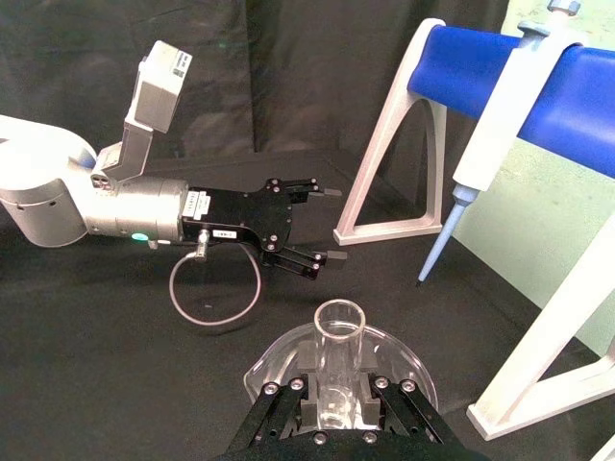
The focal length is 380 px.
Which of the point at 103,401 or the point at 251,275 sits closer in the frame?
the point at 103,401

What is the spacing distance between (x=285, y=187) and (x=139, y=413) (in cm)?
23.2

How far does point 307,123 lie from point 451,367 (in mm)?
577

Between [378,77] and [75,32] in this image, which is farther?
[378,77]

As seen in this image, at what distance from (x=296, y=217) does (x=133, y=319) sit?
0.889ft

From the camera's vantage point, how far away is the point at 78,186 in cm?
30.5

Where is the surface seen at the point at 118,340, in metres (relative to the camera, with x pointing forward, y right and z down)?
(0.355, -0.178, 0.103)

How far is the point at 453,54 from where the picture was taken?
1.195ft

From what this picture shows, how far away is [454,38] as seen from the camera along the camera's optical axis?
1.196ft

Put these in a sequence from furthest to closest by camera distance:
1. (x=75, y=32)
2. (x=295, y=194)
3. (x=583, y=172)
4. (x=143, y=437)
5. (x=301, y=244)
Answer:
1. (x=583, y=172)
2. (x=75, y=32)
3. (x=301, y=244)
4. (x=295, y=194)
5. (x=143, y=437)

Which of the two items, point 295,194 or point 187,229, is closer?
point 187,229

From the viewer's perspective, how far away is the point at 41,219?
31.1 centimetres

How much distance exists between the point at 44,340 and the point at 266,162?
1.596 ft

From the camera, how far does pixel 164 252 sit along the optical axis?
47.5 centimetres

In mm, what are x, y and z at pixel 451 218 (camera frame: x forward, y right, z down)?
(326, 125, -11)

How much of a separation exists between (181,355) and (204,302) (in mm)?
71

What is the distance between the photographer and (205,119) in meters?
0.712

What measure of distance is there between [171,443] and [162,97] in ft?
0.808

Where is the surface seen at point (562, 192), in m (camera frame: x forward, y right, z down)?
(0.677, 0.462, -0.070)

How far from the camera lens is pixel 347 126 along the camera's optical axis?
81.4 cm

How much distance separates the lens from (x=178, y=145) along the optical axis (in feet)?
2.382

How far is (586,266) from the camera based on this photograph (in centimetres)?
23.4

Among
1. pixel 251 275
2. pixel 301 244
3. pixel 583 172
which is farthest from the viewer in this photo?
pixel 583 172
